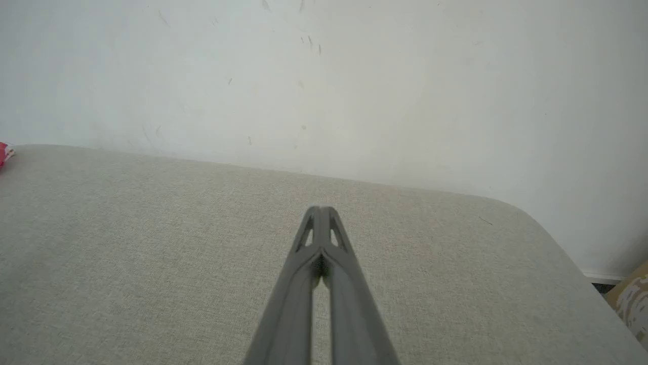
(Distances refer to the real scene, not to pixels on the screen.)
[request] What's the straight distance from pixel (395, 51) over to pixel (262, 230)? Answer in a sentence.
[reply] Between pixel (395, 51) and pixel (262, 230), the distance is 37.2 cm.
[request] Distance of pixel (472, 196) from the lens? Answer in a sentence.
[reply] From the lens, pixel (472, 196) is about 44.6 cm away.
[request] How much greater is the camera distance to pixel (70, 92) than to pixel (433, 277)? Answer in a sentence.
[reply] Taking pixel (433, 277) as the reference, pixel (70, 92) is farther away by 28.8 cm.
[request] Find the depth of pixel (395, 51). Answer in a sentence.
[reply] The distance from the camera to pixel (395, 51) is 43.1 cm.
